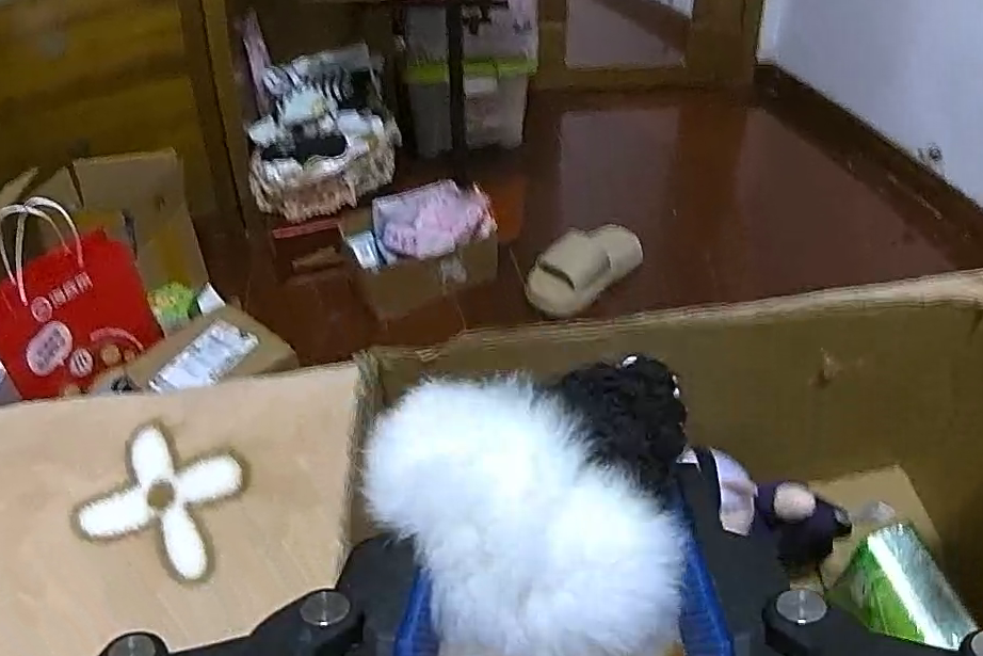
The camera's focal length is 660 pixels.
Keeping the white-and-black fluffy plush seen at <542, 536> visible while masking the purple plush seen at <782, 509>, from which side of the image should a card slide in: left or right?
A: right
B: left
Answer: A: right
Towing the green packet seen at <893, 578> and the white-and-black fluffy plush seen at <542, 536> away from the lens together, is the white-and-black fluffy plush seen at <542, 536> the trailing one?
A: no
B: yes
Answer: B: yes
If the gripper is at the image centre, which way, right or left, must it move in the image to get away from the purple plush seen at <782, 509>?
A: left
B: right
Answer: A: left
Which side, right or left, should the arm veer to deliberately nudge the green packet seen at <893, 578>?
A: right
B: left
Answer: A: right
